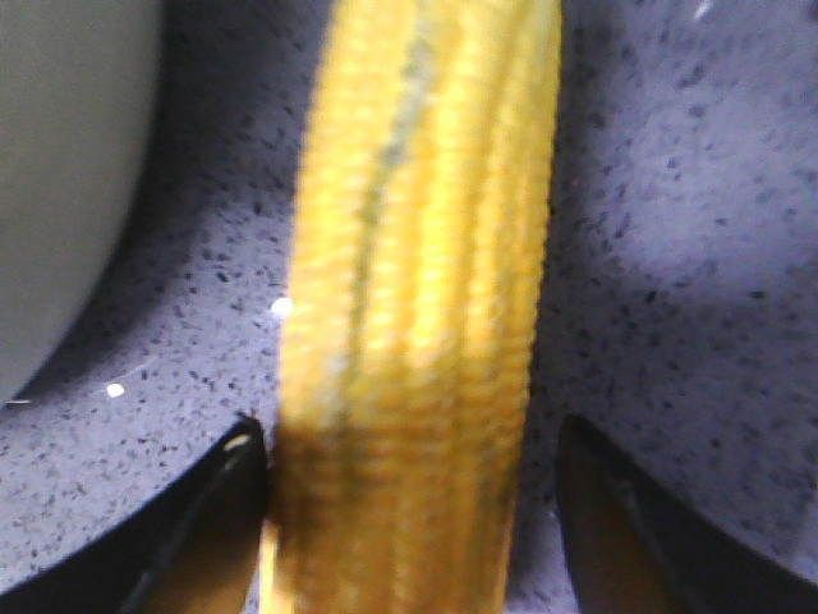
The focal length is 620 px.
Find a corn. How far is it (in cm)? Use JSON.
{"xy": [422, 210], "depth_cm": 9.5}
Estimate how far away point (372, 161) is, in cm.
9.5
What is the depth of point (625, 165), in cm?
13.0
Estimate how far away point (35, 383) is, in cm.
17.2
